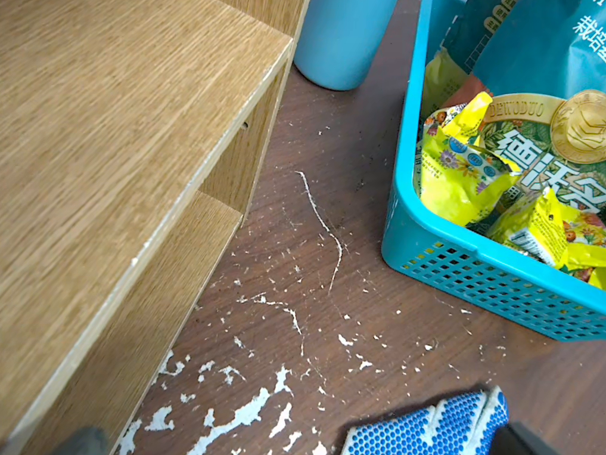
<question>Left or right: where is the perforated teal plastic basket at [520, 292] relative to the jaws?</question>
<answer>The answer is right.</answer>
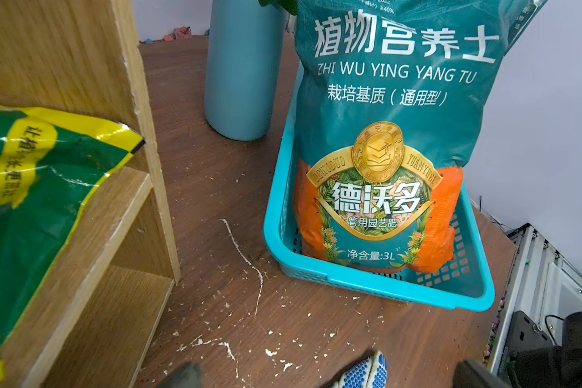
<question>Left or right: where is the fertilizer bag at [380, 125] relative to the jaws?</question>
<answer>The answer is right.</answer>
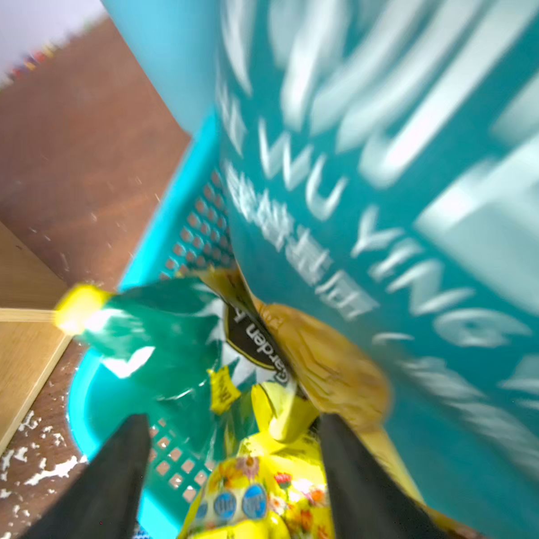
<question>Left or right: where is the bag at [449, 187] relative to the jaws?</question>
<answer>The answer is right.</answer>
